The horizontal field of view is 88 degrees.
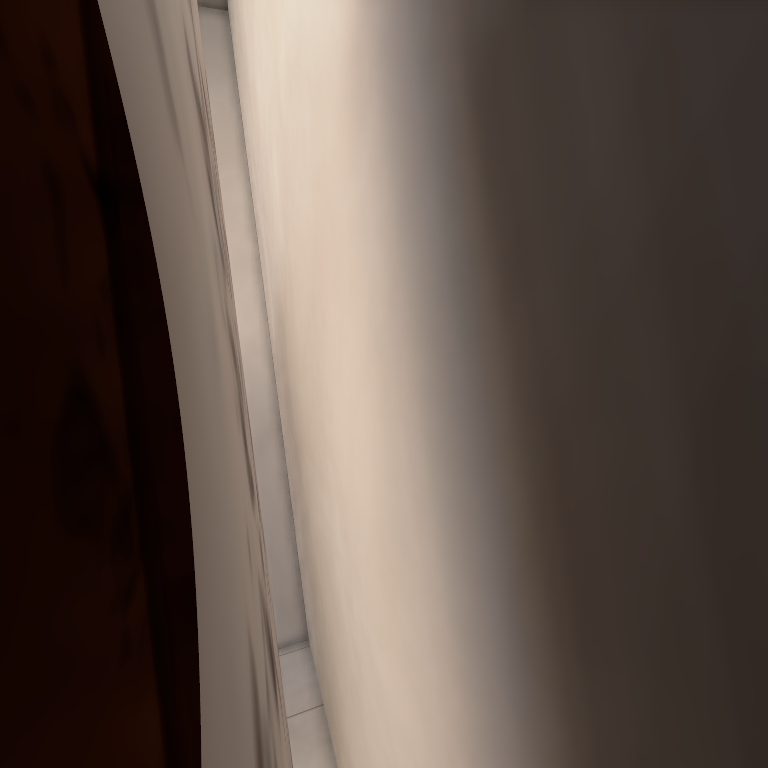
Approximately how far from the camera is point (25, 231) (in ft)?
0.28

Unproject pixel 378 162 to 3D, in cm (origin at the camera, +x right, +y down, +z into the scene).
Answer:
(-0.3, -11.8, 21.1)

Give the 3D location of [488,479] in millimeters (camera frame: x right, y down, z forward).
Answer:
(38, 35, 145)

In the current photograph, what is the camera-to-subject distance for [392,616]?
29.5 centimetres

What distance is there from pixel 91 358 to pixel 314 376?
0.41 meters

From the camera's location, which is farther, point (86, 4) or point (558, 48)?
point (86, 4)

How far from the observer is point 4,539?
0.221ft

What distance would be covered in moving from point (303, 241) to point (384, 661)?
0.45 meters

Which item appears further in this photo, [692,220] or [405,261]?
[405,261]

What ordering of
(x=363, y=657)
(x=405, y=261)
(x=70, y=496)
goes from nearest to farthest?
(x=70, y=496) → (x=405, y=261) → (x=363, y=657)

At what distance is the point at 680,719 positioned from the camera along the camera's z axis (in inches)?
3.29

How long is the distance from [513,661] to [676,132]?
16.3cm

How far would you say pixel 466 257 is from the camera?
0.462ft

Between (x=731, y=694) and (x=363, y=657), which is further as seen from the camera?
(x=363, y=657)

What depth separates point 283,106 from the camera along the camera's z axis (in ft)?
1.64

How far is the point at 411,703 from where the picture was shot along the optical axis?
0.28m

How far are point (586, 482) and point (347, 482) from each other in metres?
0.32

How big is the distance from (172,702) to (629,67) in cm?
22.0

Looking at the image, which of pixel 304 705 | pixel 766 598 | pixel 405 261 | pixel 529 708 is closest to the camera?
pixel 766 598

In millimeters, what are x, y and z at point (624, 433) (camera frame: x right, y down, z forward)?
(54, 11, 88)

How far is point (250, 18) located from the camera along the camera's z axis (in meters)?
0.76

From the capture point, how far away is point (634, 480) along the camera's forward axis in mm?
87

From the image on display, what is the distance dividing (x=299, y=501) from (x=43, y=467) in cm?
103.5
